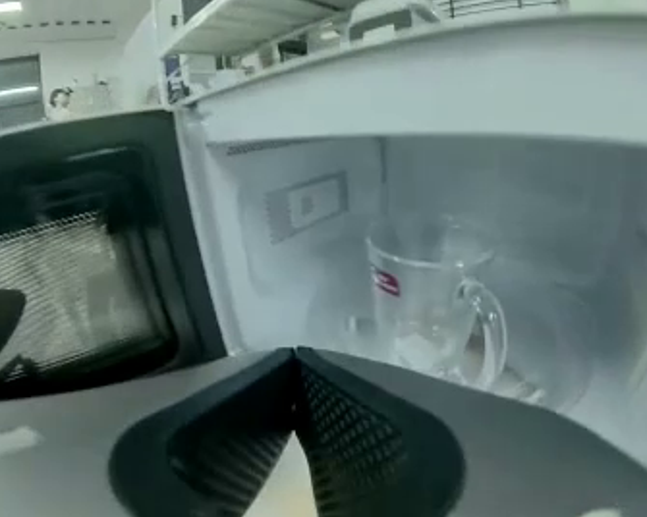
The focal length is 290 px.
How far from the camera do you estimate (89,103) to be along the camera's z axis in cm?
289.4

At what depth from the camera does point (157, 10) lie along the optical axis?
124.6 centimetres

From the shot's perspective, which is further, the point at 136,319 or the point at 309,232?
the point at 309,232

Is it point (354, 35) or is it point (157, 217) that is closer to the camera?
point (157, 217)

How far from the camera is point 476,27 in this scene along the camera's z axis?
5.8 cm

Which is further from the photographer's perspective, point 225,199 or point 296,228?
point 296,228

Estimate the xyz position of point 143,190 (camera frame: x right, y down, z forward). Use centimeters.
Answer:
(-12.1, -4.3, 17.2)

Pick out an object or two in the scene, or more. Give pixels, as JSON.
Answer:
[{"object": "clear glass cup", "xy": [435, 299]}]

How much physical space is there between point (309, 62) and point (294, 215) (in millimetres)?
213

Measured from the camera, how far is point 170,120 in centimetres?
16.5

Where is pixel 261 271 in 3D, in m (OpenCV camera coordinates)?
(-0.057, 0.012, 0.268)

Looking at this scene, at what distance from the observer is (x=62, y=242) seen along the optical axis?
0.513 feet

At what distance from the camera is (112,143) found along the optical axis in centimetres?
14.7

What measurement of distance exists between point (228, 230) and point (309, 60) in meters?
0.148

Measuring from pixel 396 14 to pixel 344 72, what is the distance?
83.5 centimetres

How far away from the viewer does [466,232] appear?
35.1 centimetres

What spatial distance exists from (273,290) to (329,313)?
0.065 metres

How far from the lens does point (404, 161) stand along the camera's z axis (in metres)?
0.361
